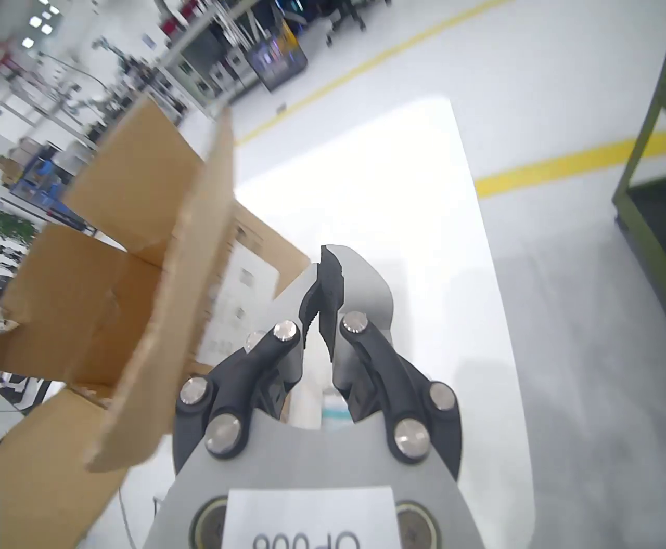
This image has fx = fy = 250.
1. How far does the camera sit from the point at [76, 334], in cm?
Approx. 37.1 cm.
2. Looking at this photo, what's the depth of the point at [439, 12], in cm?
Approx. 170.5 cm.
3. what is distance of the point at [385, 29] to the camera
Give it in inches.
Approx. 78.9 in.
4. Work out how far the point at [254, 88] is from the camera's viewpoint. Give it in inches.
Approx. 122.6 in.
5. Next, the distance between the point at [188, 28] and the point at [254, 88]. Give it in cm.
Approx. 90.8 cm.
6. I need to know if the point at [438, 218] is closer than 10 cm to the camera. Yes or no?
No.
